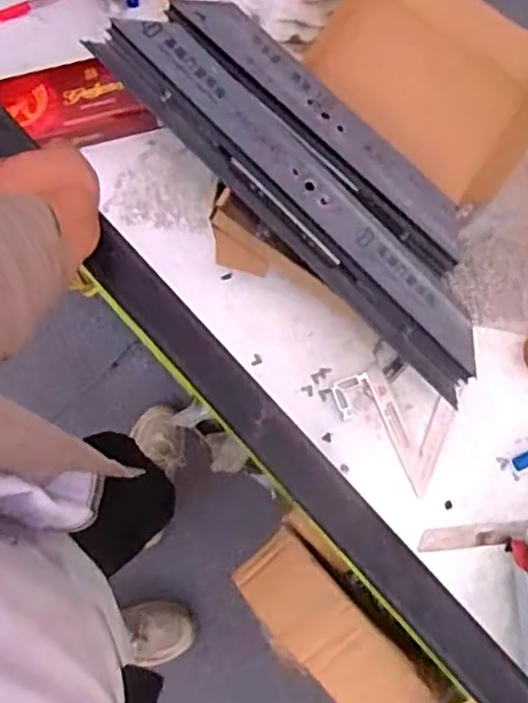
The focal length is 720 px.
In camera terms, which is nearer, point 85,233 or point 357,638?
point 85,233

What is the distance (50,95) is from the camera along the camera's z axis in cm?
88.3

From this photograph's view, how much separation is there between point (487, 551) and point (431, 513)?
77 millimetres

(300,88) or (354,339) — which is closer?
(300,88)

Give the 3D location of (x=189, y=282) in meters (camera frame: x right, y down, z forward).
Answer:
(-0.093, -0.086, 0.901)

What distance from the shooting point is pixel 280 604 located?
122.3cm

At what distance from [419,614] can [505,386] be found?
0.35 m

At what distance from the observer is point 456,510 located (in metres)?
0.85

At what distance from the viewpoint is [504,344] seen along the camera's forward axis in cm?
87.4

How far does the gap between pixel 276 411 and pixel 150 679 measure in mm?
230

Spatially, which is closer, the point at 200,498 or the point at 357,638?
the point at 357,638

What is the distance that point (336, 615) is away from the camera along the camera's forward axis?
46.71 inches

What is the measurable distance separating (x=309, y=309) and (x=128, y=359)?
0.69 metres

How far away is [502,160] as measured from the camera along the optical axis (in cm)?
84.7

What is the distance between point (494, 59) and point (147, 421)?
89.5 centimetres

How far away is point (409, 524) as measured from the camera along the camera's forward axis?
0.84 meters

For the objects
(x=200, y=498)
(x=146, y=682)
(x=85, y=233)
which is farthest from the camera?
(x=200, y=498)

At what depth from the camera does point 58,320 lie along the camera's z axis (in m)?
1.49

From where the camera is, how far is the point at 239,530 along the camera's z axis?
1.42 meters

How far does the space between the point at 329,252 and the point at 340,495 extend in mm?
280

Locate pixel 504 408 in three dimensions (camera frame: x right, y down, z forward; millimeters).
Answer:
(287, 68, 868)

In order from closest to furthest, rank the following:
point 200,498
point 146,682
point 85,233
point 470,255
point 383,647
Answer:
point 146,682
point 85,233
point 470,255
point 383,647
point 200,498

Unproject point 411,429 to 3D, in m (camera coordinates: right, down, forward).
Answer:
(0.175, 0.092, 0.862)
